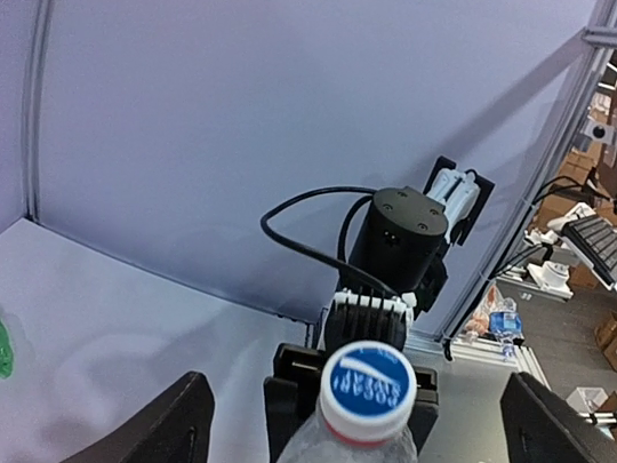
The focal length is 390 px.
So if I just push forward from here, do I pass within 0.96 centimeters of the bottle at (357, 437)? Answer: nope
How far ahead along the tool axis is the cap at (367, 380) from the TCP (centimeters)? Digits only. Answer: 1.3
